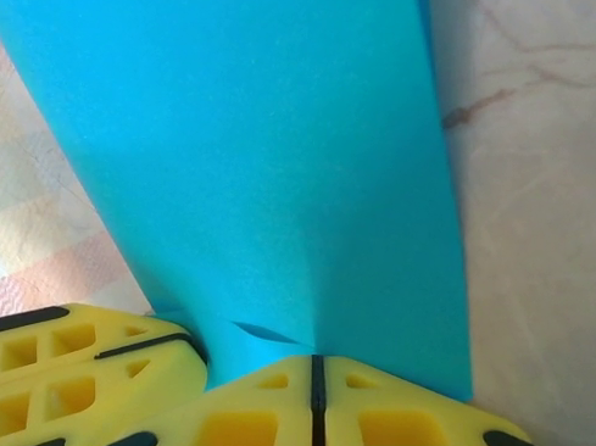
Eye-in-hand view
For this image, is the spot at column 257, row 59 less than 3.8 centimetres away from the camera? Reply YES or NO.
NO
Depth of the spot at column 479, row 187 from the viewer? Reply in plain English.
About 5.6 centimetres.
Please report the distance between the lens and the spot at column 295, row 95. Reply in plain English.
Around 6.7 centimetres.
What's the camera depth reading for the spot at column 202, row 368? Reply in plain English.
That's 13.0 centimetres.
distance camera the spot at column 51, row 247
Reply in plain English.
I'd say 19.5 centimetres.
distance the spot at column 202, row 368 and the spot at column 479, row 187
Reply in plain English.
Roughly 9.7 centimetres in a straight line.
